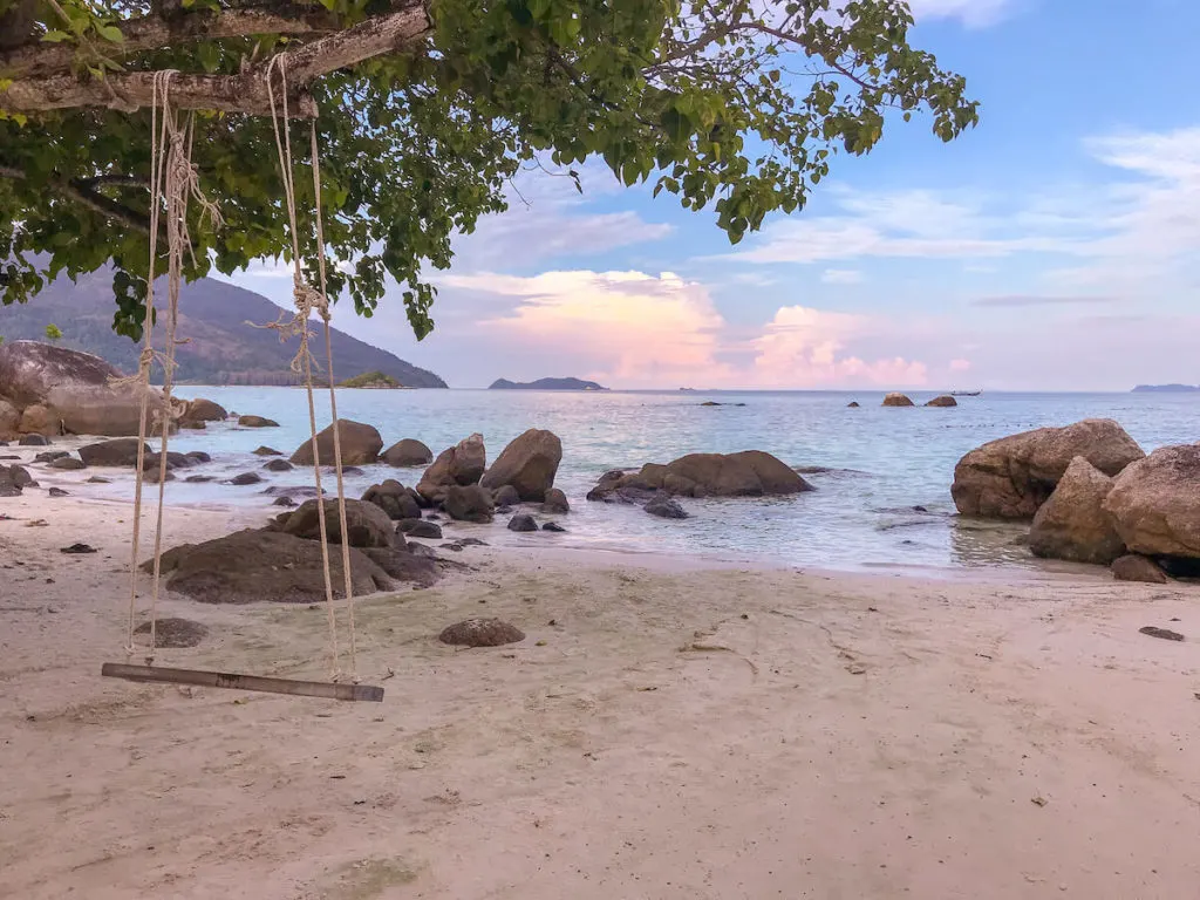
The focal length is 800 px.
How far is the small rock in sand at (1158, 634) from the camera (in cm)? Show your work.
Edge pixels: (1139, 629), (1184, 638)
Actual span: about 35.3 cm
Span in the image = sqrt((1184 - 1139)^2 + (638 - 629)^2) = 46 px
Distance from the camera = focal length * actual span / span in the image = 800 * 35.3 / 46 = 613.9 cm
